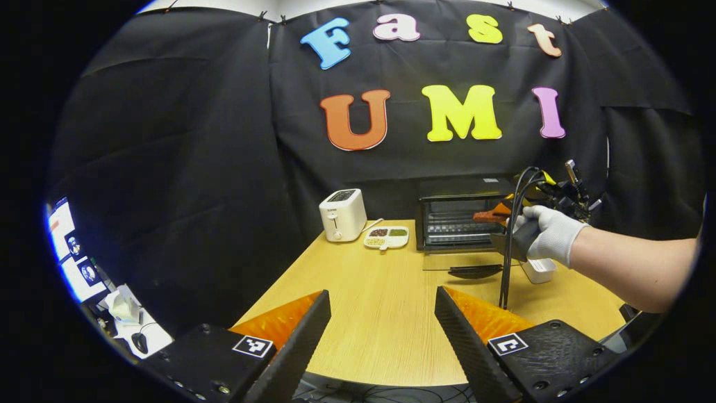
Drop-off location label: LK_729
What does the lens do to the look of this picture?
It gives a wide fisheye view with dark, rounded edges and curved distortion.
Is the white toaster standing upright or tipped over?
Standing upright
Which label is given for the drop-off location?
The drop-off location label is LK_729.
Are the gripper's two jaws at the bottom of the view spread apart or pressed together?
The gripper is open, with a clear gap between its two jaws.
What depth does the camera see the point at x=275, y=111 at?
approx. 88.9cm
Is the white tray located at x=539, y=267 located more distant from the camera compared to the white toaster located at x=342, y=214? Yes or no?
no
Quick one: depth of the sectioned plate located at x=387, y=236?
approx. 74.0cm
